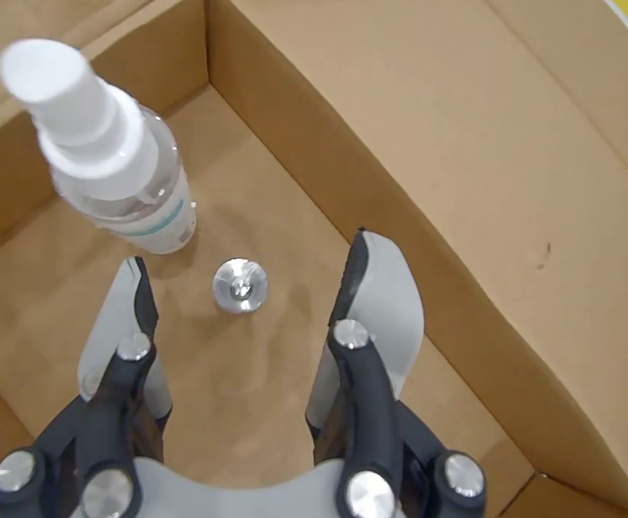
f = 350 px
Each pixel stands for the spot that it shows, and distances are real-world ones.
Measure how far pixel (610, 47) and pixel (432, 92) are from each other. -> 6.8 inches.
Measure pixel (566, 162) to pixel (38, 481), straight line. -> 11.1 inches.
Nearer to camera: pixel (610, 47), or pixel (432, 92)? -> Pixel (432, 92).
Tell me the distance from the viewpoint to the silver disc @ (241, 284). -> 7.6 inches.
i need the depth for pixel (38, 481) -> 2.2 inches.
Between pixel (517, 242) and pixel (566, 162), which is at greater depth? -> Pixel (566, 162).
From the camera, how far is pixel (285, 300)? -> 7.9 inches.
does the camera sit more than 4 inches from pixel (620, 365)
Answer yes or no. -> Yes.
